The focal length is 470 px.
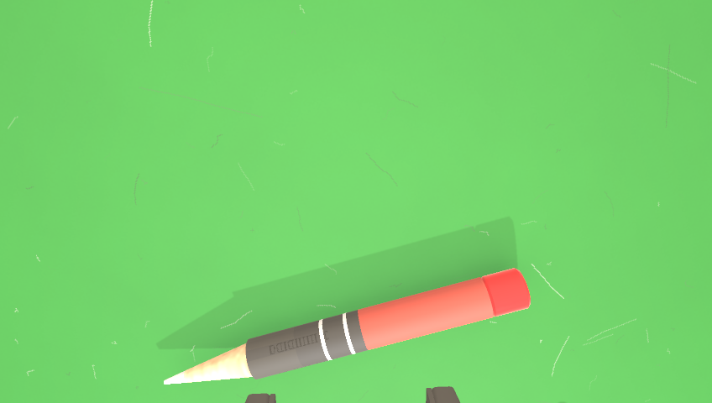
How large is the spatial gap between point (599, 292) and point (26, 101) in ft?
0.712

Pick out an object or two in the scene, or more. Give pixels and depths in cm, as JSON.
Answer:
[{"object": "marker", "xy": [367, 328], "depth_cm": 17.0}]

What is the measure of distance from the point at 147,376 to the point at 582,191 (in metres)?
0.184

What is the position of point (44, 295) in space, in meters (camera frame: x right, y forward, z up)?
(-0.117, 0.175, -0.035)

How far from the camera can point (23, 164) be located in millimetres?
159

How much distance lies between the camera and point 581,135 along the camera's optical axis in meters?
0.164

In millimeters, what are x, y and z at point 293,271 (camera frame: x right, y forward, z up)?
(-24, 176, -26)

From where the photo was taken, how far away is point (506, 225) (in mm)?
174

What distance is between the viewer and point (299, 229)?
0.561 feet

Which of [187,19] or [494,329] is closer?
[187,19]

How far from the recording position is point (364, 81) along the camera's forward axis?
0.155 m

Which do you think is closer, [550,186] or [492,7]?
[492,7]

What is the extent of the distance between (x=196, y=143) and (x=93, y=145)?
0.034 metres

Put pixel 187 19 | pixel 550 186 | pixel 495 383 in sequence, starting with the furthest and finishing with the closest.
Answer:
1. pixel 495 383
2. pixel 550 186
3. pixel 187 19

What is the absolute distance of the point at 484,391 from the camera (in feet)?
0.652

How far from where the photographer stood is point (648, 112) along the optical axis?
0.162 meters

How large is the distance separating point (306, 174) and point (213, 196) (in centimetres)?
3.4

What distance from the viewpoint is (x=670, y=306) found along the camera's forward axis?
188mm
